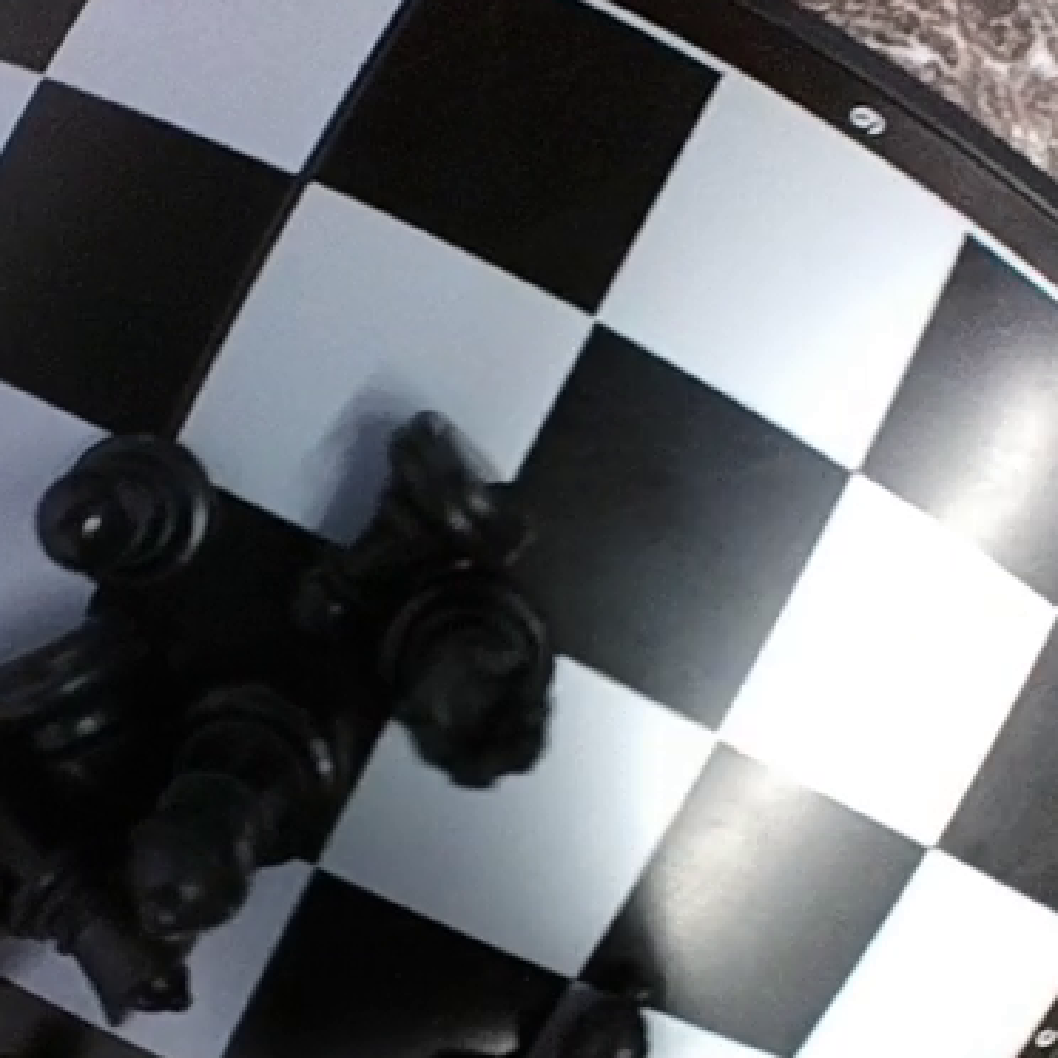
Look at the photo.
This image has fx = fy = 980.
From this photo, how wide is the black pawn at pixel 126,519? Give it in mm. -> 15 mm
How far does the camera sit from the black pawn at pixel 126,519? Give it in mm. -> 84 mm
